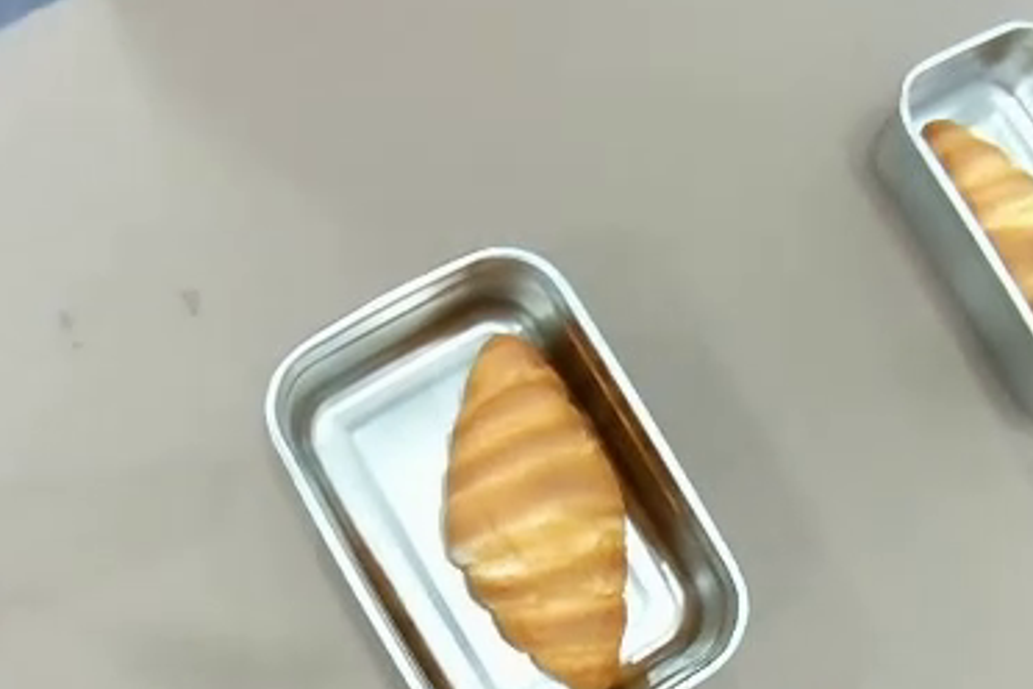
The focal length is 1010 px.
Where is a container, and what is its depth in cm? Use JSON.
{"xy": [1012, 84], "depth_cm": 46.8}
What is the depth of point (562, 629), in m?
0.381
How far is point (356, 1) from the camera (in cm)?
45.4
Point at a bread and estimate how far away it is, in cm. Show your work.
Location: (537, 509)
Endpoints: (535, 348), (535, 659)
Span in the image = 659 - 348 = 311 px
True span ~ 12.4 cm
Depth = focal length * true span / span in the image = 1010 * 12.4 / 311 = 40.3 cm
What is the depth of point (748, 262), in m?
0.444
